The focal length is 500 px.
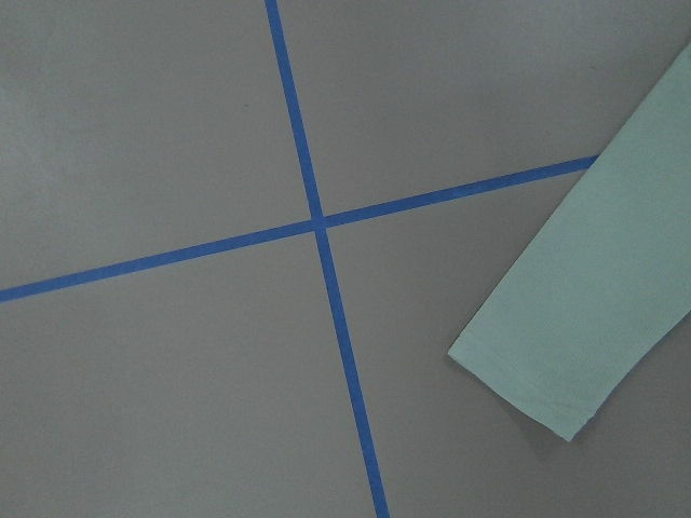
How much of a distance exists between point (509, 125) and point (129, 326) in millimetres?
361

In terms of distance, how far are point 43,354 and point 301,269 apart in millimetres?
226

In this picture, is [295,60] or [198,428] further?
[295,60]

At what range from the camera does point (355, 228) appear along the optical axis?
1.383 ft

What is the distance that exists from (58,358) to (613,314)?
0.459m

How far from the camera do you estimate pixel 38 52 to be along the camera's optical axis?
44.0cm

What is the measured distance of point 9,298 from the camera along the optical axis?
1.377 feet

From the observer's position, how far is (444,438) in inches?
15.95

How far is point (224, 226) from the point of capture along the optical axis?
0.423 meters

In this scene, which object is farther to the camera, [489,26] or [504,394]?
[489,26]

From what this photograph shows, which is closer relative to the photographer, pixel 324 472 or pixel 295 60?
pixel 324 472

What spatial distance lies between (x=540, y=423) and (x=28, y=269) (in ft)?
1.453

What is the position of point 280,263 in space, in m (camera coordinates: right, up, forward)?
(-0.055, -0.002, 0.420)

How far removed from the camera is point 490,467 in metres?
0.403

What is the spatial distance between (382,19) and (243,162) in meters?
0.174

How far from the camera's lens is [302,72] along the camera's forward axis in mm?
435

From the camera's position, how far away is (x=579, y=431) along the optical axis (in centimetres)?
40.4

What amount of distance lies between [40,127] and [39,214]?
0.250 ft

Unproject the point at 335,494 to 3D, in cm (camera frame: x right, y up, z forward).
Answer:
(-0.9, -18.7, 40.2)

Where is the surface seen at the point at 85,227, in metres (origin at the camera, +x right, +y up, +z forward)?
(-0.220, 0.030, 0.425)

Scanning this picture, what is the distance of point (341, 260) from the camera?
0.419 meters
